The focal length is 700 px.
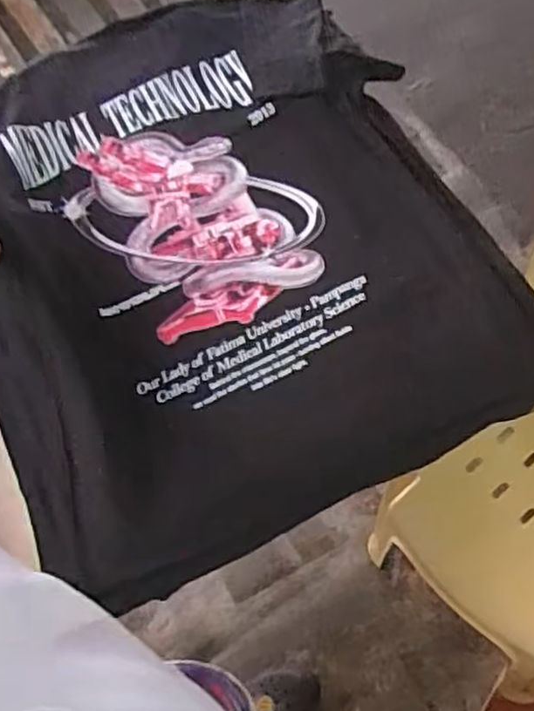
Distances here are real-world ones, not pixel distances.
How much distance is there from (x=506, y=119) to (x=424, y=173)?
54.25 inches

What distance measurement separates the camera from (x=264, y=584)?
4.611 ft

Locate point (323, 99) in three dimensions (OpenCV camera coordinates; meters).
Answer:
(0.069, -0.301, 0.844)

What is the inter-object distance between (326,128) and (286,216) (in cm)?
11.8

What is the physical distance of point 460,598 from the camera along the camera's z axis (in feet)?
3.050

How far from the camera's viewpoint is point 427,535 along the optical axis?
978 mm

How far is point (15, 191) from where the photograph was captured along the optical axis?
0.845 metres

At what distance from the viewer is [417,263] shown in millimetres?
768

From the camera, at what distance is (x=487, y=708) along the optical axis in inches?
48.29

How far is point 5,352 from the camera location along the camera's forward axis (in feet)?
2.545

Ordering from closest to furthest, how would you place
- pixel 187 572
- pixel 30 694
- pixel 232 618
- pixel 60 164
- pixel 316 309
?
pixel 30 694 < pixel 187 572 < pixel 316 309 < pixel 60 164 < pixel 232 618

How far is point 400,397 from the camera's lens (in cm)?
70.5

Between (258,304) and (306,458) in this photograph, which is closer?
(306,458)

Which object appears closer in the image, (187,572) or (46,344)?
(187,572)

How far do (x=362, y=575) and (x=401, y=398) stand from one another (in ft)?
2.578

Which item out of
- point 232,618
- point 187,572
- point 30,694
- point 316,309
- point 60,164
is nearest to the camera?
point 30,694

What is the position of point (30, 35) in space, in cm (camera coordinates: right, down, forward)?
(-77.6, -106.0, 248.0)

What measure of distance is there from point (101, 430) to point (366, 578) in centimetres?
82.6

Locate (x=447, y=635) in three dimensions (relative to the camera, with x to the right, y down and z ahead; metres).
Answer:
(0.349, 0.543, 1.284)

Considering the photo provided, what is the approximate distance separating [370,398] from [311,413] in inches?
2.48

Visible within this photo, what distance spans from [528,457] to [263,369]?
505mm

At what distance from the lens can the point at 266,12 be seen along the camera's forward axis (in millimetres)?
942

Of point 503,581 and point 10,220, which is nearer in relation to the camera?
point 10,220
